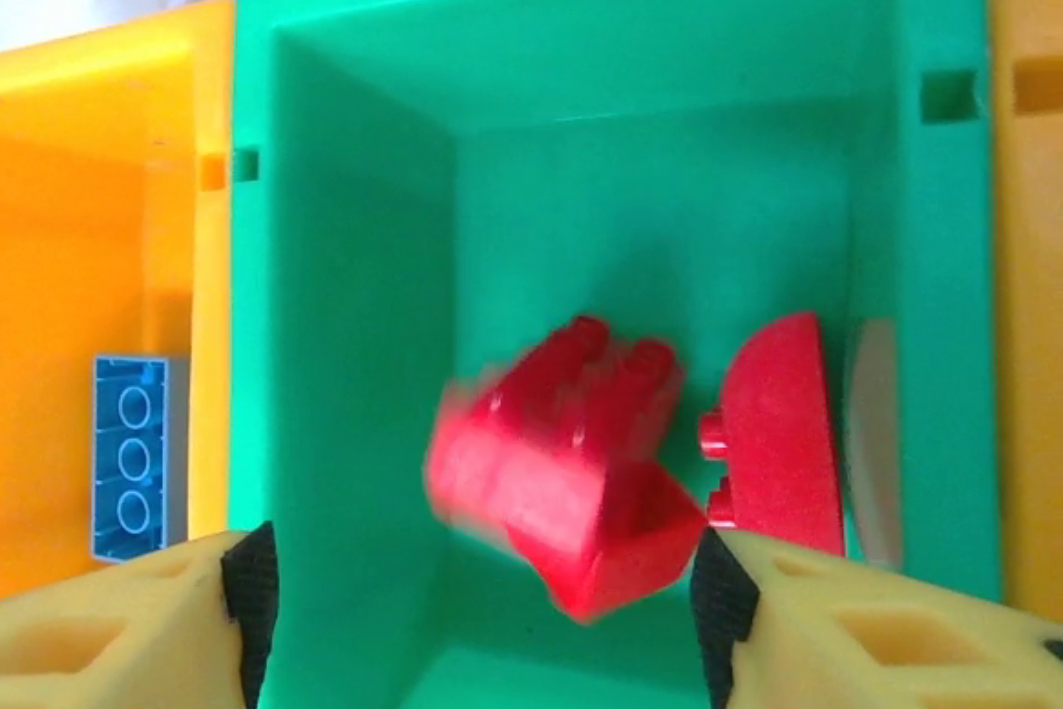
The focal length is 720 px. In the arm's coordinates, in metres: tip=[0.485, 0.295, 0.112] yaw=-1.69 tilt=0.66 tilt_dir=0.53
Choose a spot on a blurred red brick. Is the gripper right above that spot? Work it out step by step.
Blurred red brick: pixel (561, 479)
Spot straight below the gripper: (575, 504)
Offset right in the picture ≈ -0.002 m
Offset up in the picture ≈ 0.004 m
Picture right, in the arm's axes = (cos(yaw), sin(yaw)) = (cos(-1.69), sin(-1.69)) = (-0.119, -0.993)
Picture up, in the arm's axes = (-sin(yaw), cos(yaw)) = (0.993, -0.119)
Move = offset right × picture right + offset up × picture up = -0.002 × (-0.119, -0.993) + 0.004 × (0.993, -0.119) = (0.004, 0.002) m
New position = tip + move = (0.485, 0.295) + (0.004, 0.002) = (0.489, 0.297) m
Length of the move = √(0.004² + 0.002²) = 0.004 m
Lined up (within 0.02 m)? 0.004 < 0.02, so yes
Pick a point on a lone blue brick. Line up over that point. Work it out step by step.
Lone blue brick: pixel (128, 457)
Spot straight below the gripper: (575, 504)
Offset right in the picture ≈ -0.154 m
Offset up in the picture ≈ -0.007 m, ignoring height (the point only appears above the landing spot because of the viewpoint)
Picture right, in the arm's axes = (cos(yaw), sin(yaw)) = (cos(-1.69), sin(-1.69)) = (-0.119, -0.993)
Picture up, in the arm's axes = (-sin(yaw), cos(yaw)) = (0.993, -0.119)
Move = offset right × picture right + offset up × picture up = -0.154 × (-0.119, -0.993) + (-0.007) × (0.993, -0.119) = (0.011, 0.154) m
New position = tip + move = (0.485, 0.295) + (0.011, 0.154) = (0.496, 0.449) m
Length of the move = √(0.011² + 0.154²) = 0.154 m
Lined up to begin with (within 0.02 m)? 0.154 ≥ 0.02, so no
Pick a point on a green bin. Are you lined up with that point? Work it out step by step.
Green bin: pixel (351, 214)
Spot straight below the gripper: (575, 504)
Offset right in the picture ≈ -0.050 m
Offset up in the picture ≈ 0.056 m
Picture right, in the arm's axes = (cos(yaw), sin(yaw)) = (cos(-1.69), sin(-1.69)) = (-0.119, -0.993)
Picture up, in the arm's axes = (-sin(yaw), cos(yaw)) = (0.993, -0.119)
Move = offset right × picture right + offset up × picture up = -0.050 × (-0.119, -0.993) + 0.056 × (0.993, -0.119) = (0.062, 0.043) m
New position = tip + move = (0.485, 0.295) + (0.062, 0.043) = (0.547, 0.338) m
Length of the move = √(0.062² + 0.043²) = 0.075 m
Lined up (within 0.02 m)? 0.075 ≥ 0.02, so no
